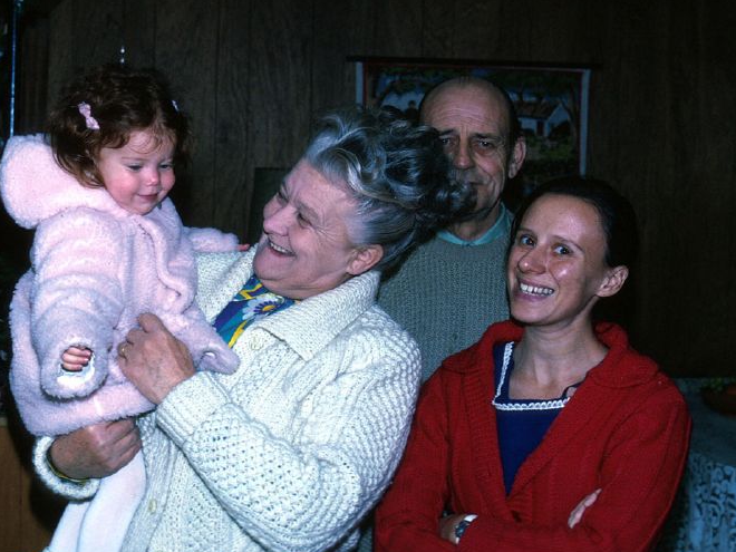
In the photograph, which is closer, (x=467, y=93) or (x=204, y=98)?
(x=467, y=93)

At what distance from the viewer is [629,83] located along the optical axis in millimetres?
3919

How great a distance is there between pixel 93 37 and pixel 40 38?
0.22 m

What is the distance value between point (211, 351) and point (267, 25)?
2.39m

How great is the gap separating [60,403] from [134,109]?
58 cm

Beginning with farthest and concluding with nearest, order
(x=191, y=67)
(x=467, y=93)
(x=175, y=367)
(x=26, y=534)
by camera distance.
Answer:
(x=191, y=67), (x=26, y=534), (x=467, y=93), (x=175, y=367)

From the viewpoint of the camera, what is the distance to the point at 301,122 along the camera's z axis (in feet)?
12.0

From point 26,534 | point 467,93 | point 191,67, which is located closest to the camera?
point 467,93

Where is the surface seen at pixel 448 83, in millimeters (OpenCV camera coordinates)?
(215, -513, 2136)

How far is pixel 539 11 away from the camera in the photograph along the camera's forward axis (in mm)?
3802

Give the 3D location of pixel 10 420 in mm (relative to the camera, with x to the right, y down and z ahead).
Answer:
(-1147, 465, 2566)

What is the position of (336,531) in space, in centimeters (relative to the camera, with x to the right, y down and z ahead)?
(-6, 44, 140)

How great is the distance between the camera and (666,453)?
5.10ft

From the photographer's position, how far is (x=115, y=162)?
5.08 feet

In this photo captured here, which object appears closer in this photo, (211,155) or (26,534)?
(26,534)

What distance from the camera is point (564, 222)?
1.72 metres

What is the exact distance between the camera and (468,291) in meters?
2.11

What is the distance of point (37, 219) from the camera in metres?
1.51

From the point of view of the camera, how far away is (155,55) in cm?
347

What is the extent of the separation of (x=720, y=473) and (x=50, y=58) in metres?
3.04

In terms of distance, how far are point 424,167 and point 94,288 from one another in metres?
0.69

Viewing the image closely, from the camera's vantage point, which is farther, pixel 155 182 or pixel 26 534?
pixel 26 534

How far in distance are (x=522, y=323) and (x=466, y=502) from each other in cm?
43
